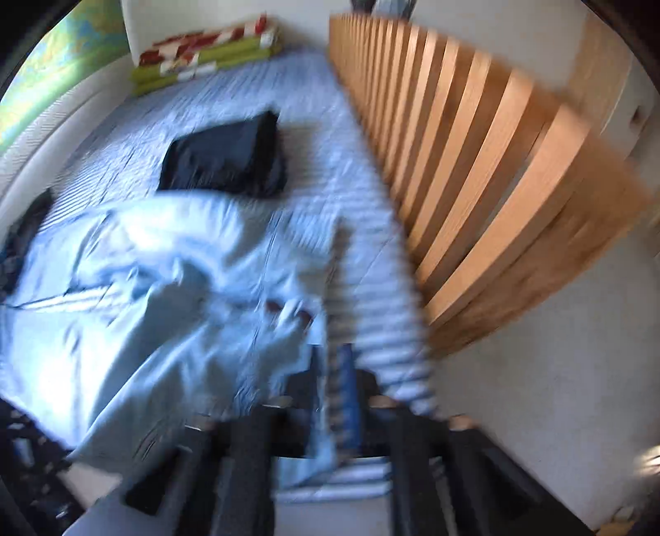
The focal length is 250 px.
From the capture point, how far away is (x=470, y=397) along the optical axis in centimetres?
71.5

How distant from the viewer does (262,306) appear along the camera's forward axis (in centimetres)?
26.6

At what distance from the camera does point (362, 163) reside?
15.35 inches

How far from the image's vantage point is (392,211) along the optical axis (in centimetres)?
34.5

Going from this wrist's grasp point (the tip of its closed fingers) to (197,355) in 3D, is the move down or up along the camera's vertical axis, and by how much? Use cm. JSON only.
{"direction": "down", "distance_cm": 2.9}

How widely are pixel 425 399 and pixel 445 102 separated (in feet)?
0.999

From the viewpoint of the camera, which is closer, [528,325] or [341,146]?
[341,146]

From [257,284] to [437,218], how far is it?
209 millimetres

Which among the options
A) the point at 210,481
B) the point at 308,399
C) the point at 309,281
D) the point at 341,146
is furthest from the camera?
the point at 341,146

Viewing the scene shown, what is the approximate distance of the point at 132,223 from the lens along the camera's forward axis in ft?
1.033

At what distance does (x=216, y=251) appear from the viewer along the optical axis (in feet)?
0.904

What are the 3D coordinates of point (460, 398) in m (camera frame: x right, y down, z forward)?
(0.418, 0.365, 0.714)

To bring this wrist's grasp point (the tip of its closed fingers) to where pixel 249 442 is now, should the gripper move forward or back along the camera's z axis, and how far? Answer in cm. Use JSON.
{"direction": "back", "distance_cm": 6.7}

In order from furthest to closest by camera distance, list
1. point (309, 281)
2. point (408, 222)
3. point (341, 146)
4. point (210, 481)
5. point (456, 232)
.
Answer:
point (341, 146) > point (408, 222) > point (309, 281) > point (456, 232) > point (210, 481)

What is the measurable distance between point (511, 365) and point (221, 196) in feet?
3.311

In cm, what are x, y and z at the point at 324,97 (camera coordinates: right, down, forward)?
(-2.2, -48.8, 53.2)

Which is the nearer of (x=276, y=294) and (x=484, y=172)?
(x=484, y=172)

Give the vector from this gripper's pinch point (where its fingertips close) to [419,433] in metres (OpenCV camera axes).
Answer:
(0.026, 0.009, -0.062)

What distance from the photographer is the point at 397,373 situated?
0.814 feet

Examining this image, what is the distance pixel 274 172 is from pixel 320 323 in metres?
0.222

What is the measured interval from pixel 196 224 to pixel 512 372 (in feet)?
3.377

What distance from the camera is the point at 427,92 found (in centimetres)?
21.6

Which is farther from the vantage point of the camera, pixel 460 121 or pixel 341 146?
pixel 341 146

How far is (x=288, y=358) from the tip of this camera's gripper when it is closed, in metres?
0.121

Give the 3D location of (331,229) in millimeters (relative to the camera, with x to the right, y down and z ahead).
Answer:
(-1, -73, 325)

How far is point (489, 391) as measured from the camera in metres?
0.721

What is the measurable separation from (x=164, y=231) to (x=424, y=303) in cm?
35.5
